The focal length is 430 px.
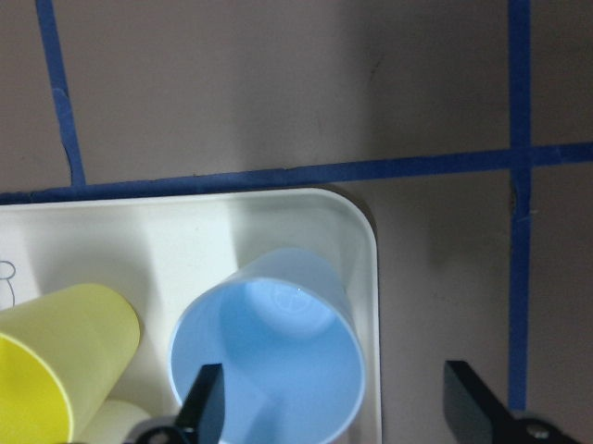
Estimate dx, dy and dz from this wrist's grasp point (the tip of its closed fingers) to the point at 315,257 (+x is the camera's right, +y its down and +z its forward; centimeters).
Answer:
(-0.3, -3.9, 7.6)

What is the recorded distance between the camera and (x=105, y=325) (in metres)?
0.231

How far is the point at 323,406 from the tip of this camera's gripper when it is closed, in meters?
0.036

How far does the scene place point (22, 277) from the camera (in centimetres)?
26.4

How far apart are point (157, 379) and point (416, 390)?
0.158 m

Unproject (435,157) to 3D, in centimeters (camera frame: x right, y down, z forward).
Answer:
(7.1, -3.4, 22.3)

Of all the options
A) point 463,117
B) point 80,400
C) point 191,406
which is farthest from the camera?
point 463,117

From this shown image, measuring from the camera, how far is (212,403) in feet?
0.431

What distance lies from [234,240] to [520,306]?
0.531ft

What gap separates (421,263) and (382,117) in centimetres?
8.2

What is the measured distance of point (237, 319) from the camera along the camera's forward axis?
0.232m

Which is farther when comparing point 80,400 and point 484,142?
point 484,142

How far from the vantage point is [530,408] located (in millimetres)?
249

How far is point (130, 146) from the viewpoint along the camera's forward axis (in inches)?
9.49

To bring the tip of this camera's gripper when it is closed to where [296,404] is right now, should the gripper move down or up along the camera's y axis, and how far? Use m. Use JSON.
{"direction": "down", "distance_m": 0.025}

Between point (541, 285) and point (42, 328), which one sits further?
point (541, 285)

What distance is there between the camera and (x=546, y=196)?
0.221 meters

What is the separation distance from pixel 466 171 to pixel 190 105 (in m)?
0.150

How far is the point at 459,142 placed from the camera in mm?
220

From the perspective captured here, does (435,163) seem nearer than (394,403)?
Yes

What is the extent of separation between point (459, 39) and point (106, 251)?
0.224 metres

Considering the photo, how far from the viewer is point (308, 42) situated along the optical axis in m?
0.218

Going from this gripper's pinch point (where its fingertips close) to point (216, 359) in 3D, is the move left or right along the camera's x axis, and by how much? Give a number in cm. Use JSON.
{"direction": "left", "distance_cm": 5.2}

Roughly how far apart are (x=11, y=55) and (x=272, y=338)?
0.214 metres

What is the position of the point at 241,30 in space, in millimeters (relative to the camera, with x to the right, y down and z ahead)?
(-30, -99, 220)

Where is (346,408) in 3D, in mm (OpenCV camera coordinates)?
(19, 76, 178)

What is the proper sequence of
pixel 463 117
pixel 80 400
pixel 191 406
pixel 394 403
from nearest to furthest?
pixel 191 406, pixel 80 400, pixel 463 117, pixel 394 403
